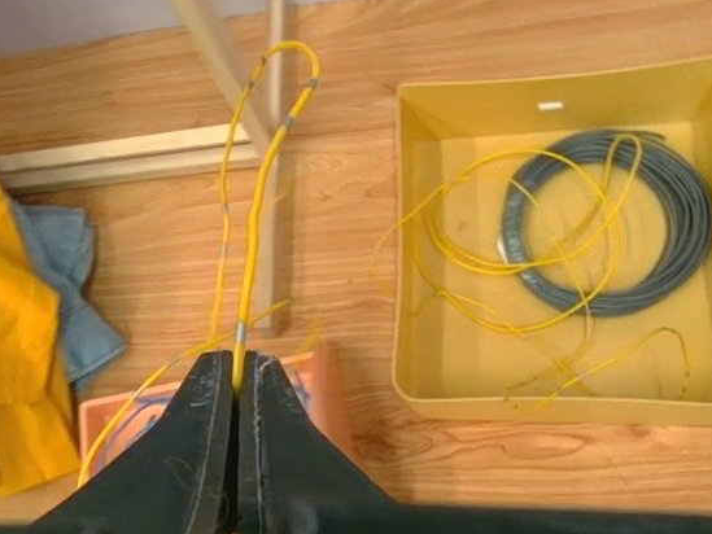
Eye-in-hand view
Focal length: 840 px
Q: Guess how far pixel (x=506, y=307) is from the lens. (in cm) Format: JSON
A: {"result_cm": 53.7}
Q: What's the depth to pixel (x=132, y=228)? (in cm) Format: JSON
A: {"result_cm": 60.7}
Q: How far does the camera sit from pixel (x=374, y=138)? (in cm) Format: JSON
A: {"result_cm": 59.9}
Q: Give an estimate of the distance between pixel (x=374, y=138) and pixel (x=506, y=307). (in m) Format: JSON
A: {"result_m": 0.154}
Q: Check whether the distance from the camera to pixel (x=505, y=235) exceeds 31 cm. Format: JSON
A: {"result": true}
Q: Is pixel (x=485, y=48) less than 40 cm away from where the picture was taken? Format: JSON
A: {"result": false}
